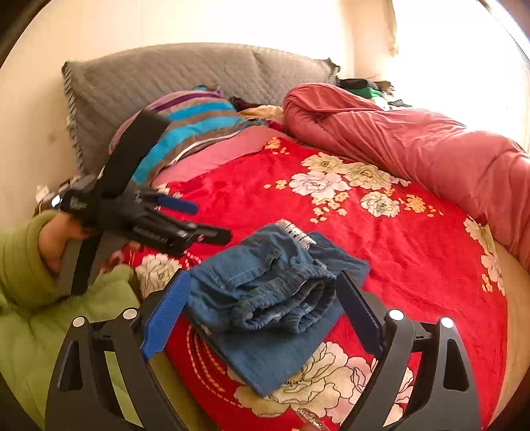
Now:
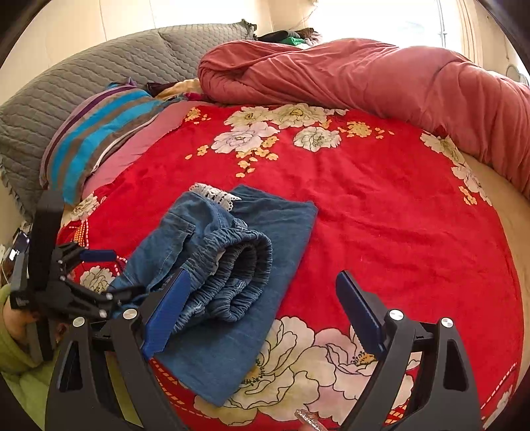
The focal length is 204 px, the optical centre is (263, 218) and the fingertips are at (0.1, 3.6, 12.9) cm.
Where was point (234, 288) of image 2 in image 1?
[304, 309]
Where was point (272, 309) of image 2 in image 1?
[324, 333]
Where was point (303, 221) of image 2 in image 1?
[359, 275]
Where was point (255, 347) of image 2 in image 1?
[305, 357]
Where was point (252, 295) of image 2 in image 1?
[313, 318]
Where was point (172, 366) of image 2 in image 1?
[235, 358]
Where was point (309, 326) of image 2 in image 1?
[345, 352]
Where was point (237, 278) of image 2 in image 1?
[306, 303]
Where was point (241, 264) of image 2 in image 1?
[312, 295]
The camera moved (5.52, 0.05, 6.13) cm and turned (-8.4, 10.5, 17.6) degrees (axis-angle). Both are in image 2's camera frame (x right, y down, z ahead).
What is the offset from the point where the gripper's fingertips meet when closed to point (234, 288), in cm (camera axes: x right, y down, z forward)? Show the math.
Same point in image 1: (304, 309)
Lens distortion: too large to triangulate
Estimated depth ~ 16.6 cm
Right of the camera ~ -2.4 cm
Down from the camera ~ 6.0 cm
Offset = (right, down, depth) - fingertips = (-2.4, 6.0, 16.6) - (0.1, 3.6, 12.9) = (-2.5, 2.4, 3.7) cm
Between the fingers? no
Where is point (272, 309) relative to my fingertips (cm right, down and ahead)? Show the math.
Same point in image 1: (324, 333)
Lens distortion: too large to triangulate
Estimated depth ~ 16.8 cm
Right of the camera ~ 0.8 cm
Down from the camera ~ 8.1 cm
Offset = (right, down, depth) - fingertips = (0.8, 8.1, 16.8) - (0.1, 3.6, 12.9) = (0.7, 4.5, 3.9) cm
Between the fingers? no
